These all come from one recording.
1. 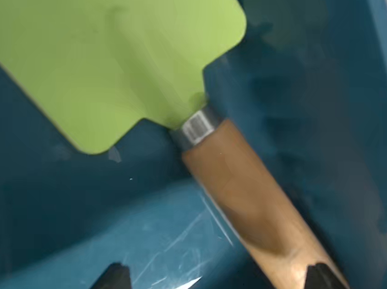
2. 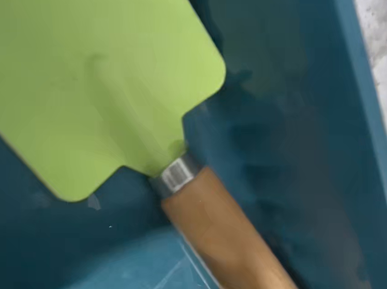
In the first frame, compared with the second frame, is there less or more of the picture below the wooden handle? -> more
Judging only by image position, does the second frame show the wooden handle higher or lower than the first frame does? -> lower
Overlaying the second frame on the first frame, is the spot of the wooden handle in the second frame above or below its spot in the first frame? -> below
